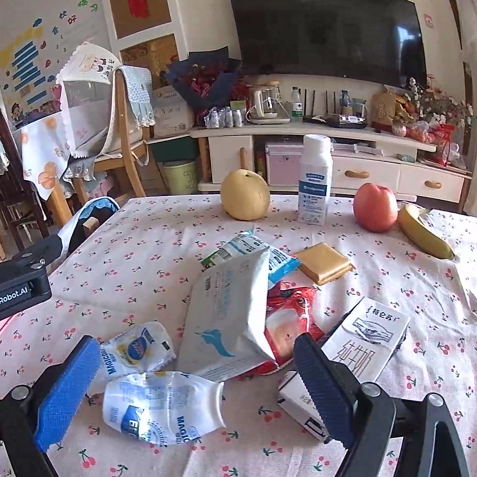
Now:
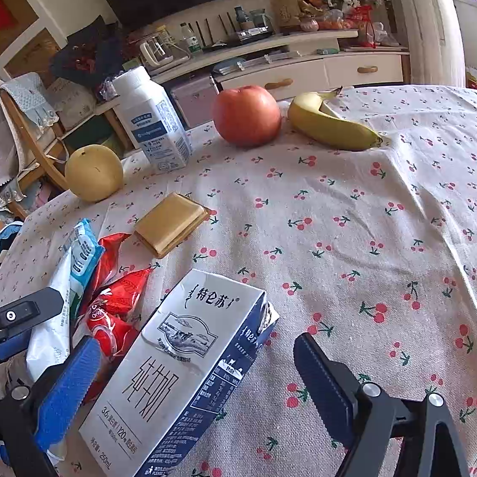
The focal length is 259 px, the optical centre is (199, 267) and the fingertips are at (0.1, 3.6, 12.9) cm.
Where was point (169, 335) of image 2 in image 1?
[361, 329]
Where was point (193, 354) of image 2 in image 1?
[382, 341]
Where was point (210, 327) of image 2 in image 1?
[387, 329]
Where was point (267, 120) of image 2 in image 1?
[391, 217]
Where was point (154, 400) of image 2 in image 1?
[360, 364]
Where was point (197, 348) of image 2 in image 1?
[383, 338]
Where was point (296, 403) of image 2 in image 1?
[410, 387]
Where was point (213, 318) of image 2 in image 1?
[387, 325]
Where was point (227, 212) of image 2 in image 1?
[363, 271]
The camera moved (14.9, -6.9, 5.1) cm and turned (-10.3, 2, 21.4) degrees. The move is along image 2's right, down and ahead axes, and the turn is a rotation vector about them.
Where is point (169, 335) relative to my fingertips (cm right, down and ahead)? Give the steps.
In image 1: (361, 329)
Lens distortion: too large to triangulate
Depth ≈ 13.7 cm
Right of the camera = (x − centre x) × depth / focal length = (169 − 199) × 13.7 / 259 = -1.6 cm
Down from the camera = (y − centre y) × depth / focal length = (335 − 267) × 13.7 / 259 = 3.6 cm
Offset = (right, down, depth) − fingertips = (-1.6, 3.6, 13.7) − (0.1, 3.6, 12.9) = (-1.7, 0.0, 0.8) cm
If I closed now, would that point be between the fingertips? maybe
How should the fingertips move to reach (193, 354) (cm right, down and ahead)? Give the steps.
In image 1: (382, 341)
Lens distortion: too large to triangulate
Depth ≈ 12.1 cm
Right of the camera = (x − centre x) × depth / focal length = (193 − 199) × 12.1 / 259 = -0.3 cm
Down from the camera = (y − centre y) × depth / focal length = (354 − 267) × 12.1 / 259 = 4.1 cm
Offset = (right, down, depth) − fingertips = (-0.3, 4.1, 12.1) − (0.1, 3.6, 12.9) = (-0.4, 0.5, -0.8) cm
If I closed now, would that point be between the fingertips? yes
